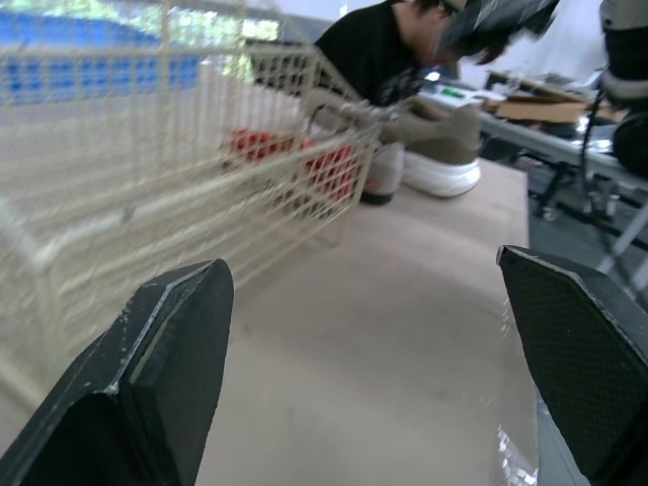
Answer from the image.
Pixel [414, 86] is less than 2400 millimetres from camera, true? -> yep
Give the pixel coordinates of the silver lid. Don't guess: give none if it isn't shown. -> none
